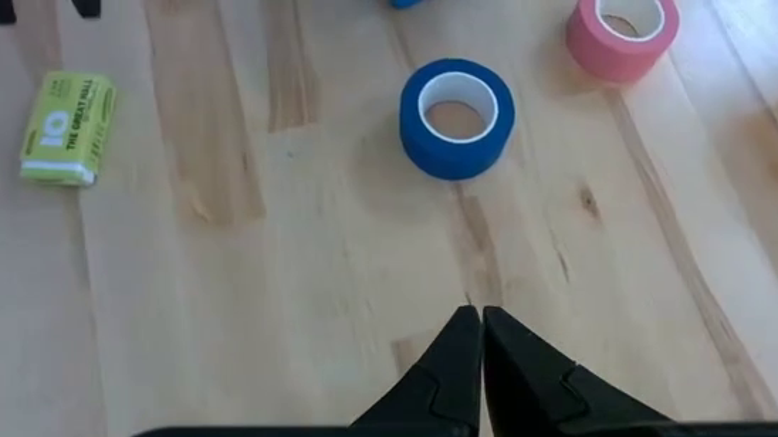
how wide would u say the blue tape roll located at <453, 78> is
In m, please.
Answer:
0.059 metres, roughly.
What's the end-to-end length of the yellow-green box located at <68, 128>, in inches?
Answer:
2.3 inches, roughly.
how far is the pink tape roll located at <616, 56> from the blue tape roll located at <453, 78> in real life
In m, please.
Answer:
About 0.099 metres apart.
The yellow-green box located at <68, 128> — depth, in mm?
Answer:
About 227 millimetres.
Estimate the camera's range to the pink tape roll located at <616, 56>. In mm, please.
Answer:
267 millimetres or so.
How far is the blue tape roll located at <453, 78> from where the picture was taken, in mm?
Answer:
That's 248 millimetres.
